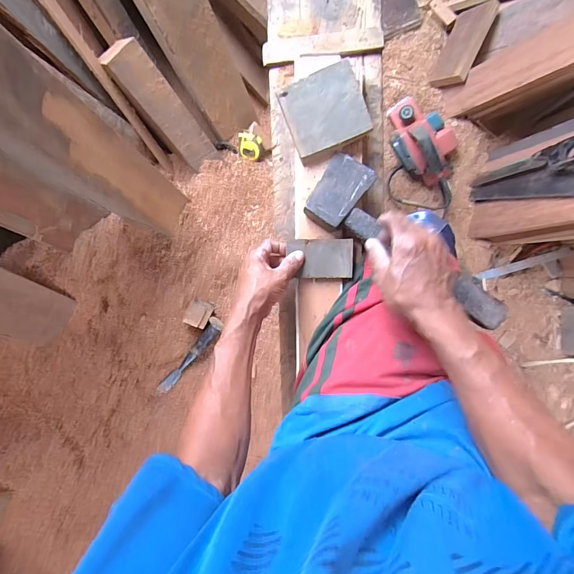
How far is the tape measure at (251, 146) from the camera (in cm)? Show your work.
Endpoints: (251, 132), (251, 161)
Actual span ≈ 7.9 cm
Span in the image = 161 - 132 = 29 px
Focal length ≈ 350 px
Distance from the camera = focal length · actual span / span in the image = 350 · 7.9 / 29 = 95.3 cm
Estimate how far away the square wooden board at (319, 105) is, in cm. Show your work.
Endpoints: (286, 123), (361, 87)
Actual span ≈ 12.5 cm
Span in the image = √((361 - 286)² + (123 - 87)²) = 83 px
Distance from the camera = focal length · actual span / span in the image = 350 · 12.5 / 83 = 52.7 cm
